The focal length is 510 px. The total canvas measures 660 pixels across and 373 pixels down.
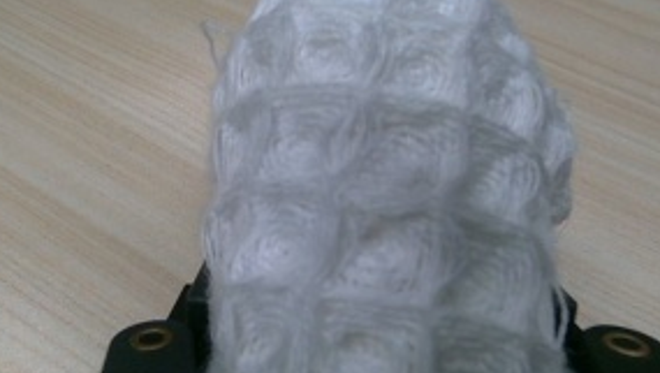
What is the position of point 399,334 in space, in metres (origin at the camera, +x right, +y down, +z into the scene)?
(0.008, 0.018, 0.059)

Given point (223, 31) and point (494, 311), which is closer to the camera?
point (494, 311)

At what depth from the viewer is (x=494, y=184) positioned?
0.071m

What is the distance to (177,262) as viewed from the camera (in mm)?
123

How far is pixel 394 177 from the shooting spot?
69 millimetres

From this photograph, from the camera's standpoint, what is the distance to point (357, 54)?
76mm

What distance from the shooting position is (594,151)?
147mm

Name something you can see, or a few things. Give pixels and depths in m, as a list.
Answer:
- white knitted cloth (383, 242): 0.065 m

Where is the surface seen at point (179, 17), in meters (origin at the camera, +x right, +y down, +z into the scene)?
(-0.049, -0.054, 0.163)

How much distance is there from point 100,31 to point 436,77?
0.411ft

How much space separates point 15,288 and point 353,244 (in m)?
0.097

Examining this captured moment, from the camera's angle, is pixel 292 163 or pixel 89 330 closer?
pixel 292 163

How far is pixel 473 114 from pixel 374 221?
23mm

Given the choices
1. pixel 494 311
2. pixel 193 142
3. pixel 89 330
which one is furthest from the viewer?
pixel 193 142

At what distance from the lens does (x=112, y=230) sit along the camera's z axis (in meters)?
0.126

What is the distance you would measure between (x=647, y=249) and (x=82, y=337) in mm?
143

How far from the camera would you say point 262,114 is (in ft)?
0.252

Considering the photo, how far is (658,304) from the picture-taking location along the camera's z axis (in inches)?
4.97
